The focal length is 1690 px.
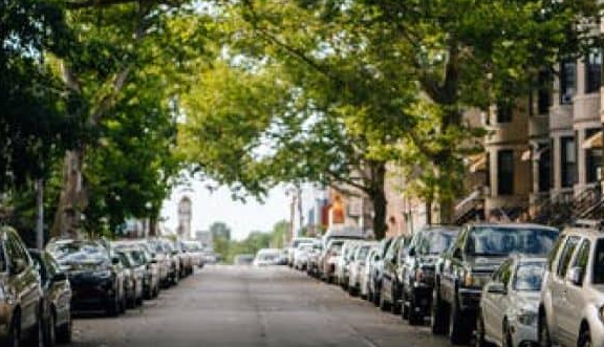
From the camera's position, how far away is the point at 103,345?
25.3 m

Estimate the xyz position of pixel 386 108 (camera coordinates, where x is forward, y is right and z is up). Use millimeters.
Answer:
(43369, 2160, 1665)

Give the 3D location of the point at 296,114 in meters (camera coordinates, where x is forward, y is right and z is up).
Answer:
(70.64, -0.24, 2.45)

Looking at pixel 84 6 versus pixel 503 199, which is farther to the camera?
pixel 503 199

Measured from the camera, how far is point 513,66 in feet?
139

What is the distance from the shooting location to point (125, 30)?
4110cm

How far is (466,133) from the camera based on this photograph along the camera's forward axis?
48747 mm

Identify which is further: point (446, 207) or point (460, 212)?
point (460, 212)

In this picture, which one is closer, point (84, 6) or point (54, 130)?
point (54, 130)

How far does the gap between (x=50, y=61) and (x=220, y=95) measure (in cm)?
2480

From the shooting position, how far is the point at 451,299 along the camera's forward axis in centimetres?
2713

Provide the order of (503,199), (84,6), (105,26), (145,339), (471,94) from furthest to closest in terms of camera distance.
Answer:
(503,199), (471,94), (105,26), (84,6), (145,339)

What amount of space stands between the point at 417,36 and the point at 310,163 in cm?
3885

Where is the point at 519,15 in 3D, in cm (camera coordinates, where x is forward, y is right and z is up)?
(3923, 503, 366)

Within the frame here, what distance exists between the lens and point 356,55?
1962 inches

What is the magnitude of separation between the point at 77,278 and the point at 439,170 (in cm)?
1814

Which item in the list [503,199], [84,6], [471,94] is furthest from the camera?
[503,199]

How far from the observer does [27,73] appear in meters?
28.1

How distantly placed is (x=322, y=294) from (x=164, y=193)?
1642cm

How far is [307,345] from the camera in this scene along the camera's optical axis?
82.8ft

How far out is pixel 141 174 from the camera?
63300 millimetres

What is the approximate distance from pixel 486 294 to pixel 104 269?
1264 cm

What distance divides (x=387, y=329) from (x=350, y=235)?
161ft
